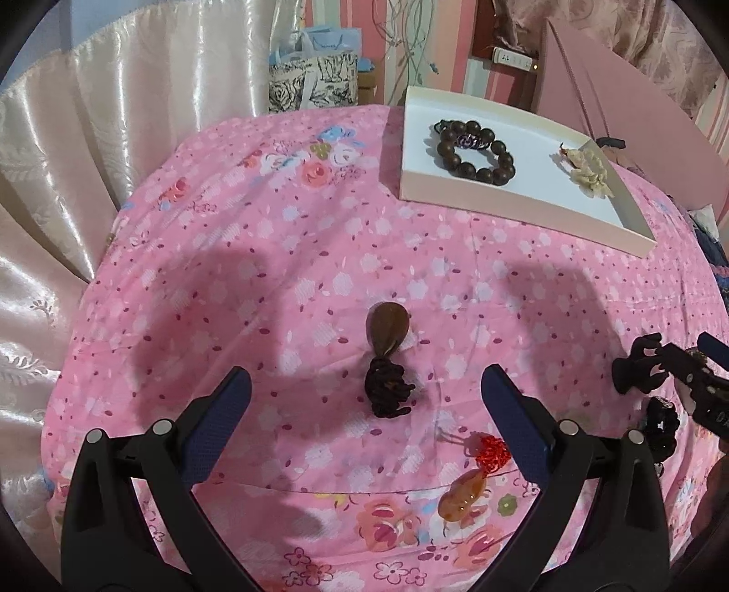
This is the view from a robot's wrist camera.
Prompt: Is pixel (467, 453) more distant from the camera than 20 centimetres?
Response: No.

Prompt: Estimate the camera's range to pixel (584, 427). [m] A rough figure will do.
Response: 0.14

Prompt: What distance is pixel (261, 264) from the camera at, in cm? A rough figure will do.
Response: 20

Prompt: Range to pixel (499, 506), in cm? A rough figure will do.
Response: 12

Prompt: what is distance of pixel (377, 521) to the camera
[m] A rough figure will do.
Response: 0.12

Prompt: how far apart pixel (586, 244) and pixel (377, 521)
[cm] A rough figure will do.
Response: 31

